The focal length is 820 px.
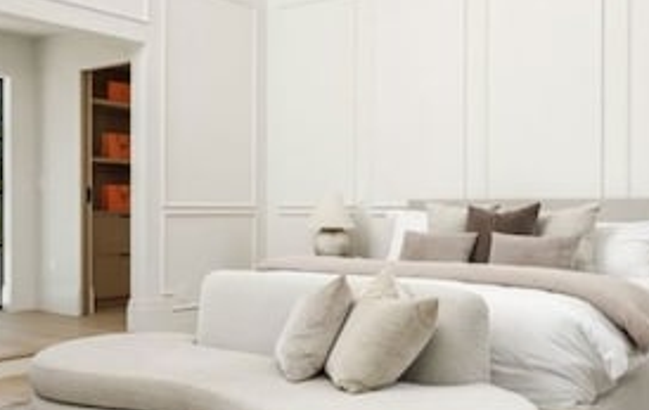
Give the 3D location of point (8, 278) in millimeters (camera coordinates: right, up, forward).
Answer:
(-2774, -630, 7306)

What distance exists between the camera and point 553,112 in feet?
16.8

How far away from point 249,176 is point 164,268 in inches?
42.8

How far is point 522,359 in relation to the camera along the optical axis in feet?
9.76

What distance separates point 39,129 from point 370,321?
5.64 meters

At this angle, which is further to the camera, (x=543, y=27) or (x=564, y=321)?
(x=543, y=27)

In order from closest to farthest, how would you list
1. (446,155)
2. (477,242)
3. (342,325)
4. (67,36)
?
1. (342,325)
2. (477,242)
3. (446,155)
4. (67,36)

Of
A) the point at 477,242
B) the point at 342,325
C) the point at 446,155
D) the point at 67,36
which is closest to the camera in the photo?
the point at 342,325

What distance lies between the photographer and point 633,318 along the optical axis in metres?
3.24

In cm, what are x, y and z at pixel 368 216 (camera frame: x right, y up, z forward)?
(32, -8, 602)

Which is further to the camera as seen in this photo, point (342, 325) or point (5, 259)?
point (5, 259)

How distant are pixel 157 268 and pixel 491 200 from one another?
2.39m

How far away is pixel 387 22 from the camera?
5.92m

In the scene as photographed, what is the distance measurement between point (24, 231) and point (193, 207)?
2.10 meters

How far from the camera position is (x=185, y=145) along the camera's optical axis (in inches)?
240

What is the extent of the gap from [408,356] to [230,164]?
398 centimetres

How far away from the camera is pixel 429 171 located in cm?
573

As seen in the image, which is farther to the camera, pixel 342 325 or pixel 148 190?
pixel 148 190

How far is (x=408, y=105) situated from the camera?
19.1ft

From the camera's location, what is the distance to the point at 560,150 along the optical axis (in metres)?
5.08

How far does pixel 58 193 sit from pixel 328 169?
2.61m

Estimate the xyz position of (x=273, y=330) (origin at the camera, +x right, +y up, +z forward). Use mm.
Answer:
(-208, -504, 3414)

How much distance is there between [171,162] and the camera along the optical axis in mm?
6004
